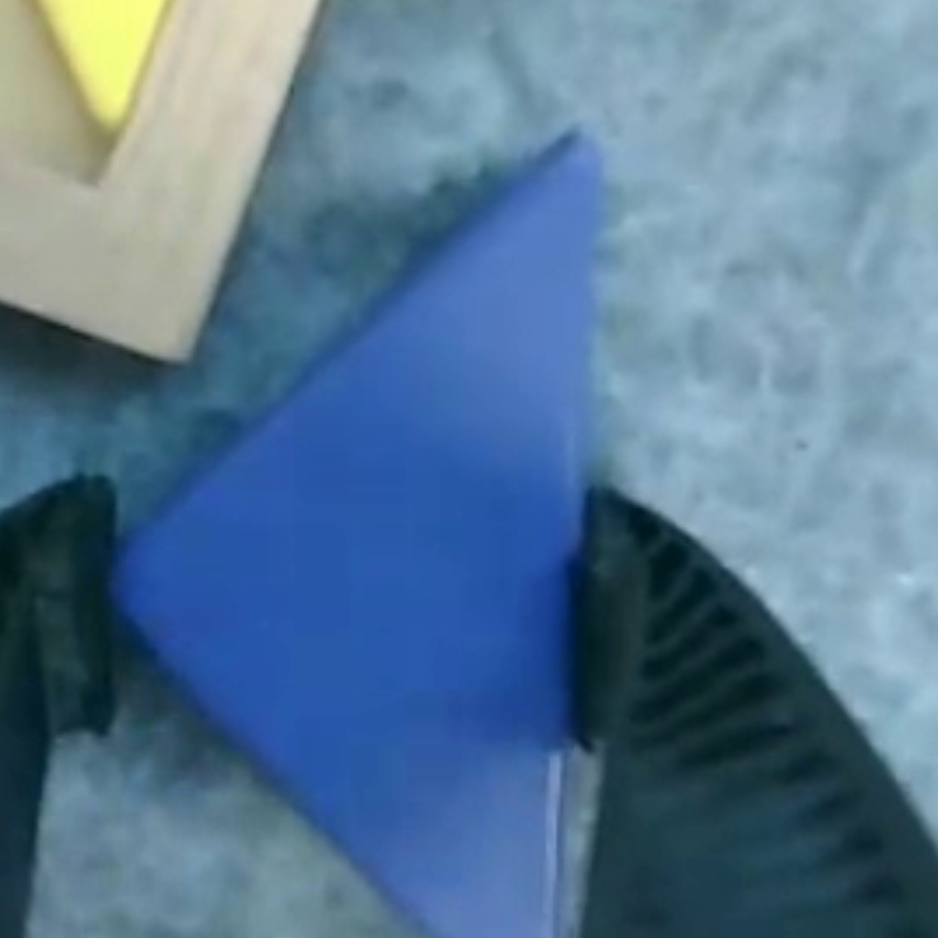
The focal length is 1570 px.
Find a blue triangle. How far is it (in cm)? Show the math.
Location: (351, 589)
Endpoints: (125, 560), (565, 588)
Size in the image = √((565 − 125)² + (588 − 560)²) = 441 px
Actual size ≈ 3.1 cm
Depth = focal length × actual size ÷ size in the image = 1570 × 3.1 ÷ 441 = 11.0 cm
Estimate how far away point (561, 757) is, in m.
0.110
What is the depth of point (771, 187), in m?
0.118
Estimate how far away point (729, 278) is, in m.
0.119
